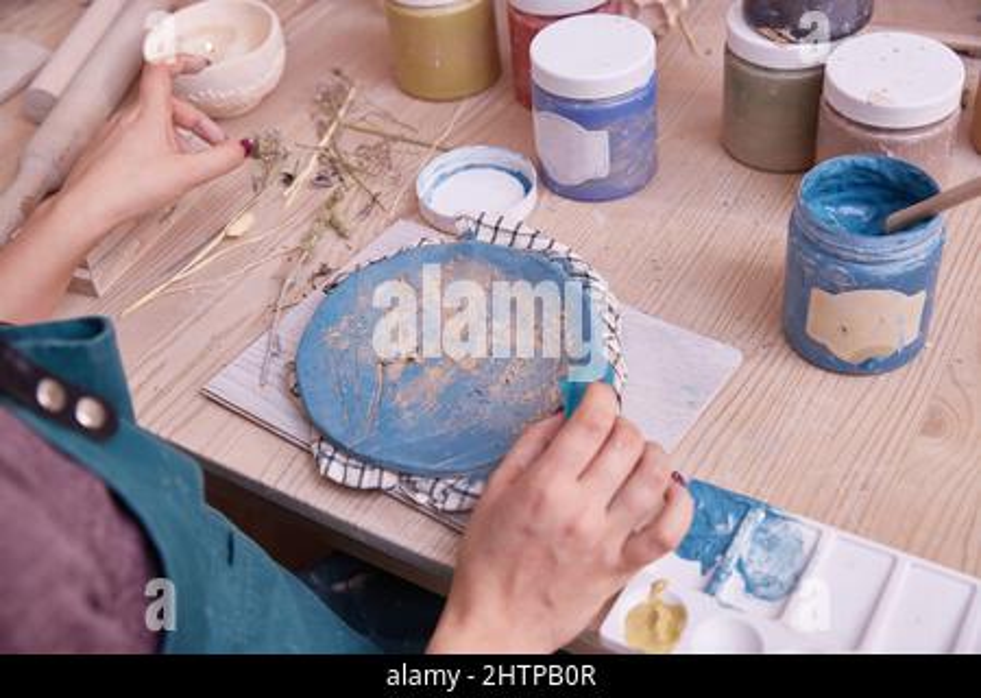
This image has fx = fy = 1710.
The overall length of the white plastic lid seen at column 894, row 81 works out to 8.0 cm.
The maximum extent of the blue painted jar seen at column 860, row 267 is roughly 11.8 cm.
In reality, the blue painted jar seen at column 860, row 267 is 8.3 cm wide.
